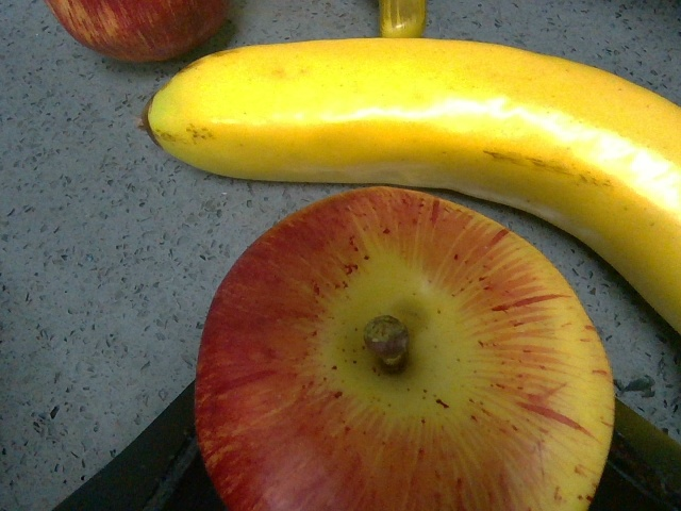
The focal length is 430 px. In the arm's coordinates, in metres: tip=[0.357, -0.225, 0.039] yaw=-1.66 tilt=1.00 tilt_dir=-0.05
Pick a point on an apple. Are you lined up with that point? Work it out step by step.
Apple: at (404, 362)
Spot straight below the gripper: (377, 351)
Offset right in the image ≈ 0.003 m
Offset up in the image ≈ -0.011 m
Image right, in the arm's axes = (cos(yaw), sin(yaw)) = (cos(-1.66), sin(-1.66)) = (-0.089, -0.996)
Image up, in the arm's axes = (-sin(yaw), cos(yaw)) = (0.996, -0.089)
Move = offset right × image right + offset up × image up = 0.003 × (-0.089, -0.996) + (-0.011) × (0.996, -0.089) = (-0.011, -0.002) m
Goal = tip + move = (0.357, -0.225) + (-0.011, -0.002) = (0.346, -0.227) m
Distance to move = √((-0.011)² + (-0.002)²) = 0.011 m
Lined up (within 0.02 m)? 0.011 < 0.02, so yes
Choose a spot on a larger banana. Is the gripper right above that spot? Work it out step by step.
Larger banana: at (427, 117)
Spot straight below the gripper: (377, 351)
Offset right in the image ≈ 0.014 m
Offset up in the image ≈ 0.056 m
Image right, in the arm's axes = (cos(yaw), sin(yaw)) = (cos(-1.66), sin(-1.66)) = (-0.089, -0.996)
Image up, in the arm's axes = (-sin(yaw), cos(yaw)) = (0.996, -0.089)
Move = offset right × image right + offset up × image up = 0.014 × (-0.089, -0.996) + 0.056 × (0.996, -0.089) = (0.055, -0.019) m
Goal = tip + move = (0.357, -0.225) + (0.055, -0.019) = (0.412, -0.244) m
Distance to move = √(0.055² + (-0.019)²) = 0.058 m
Lined up (within 0.02 m)? 0.058 ≥ 0.02, so no
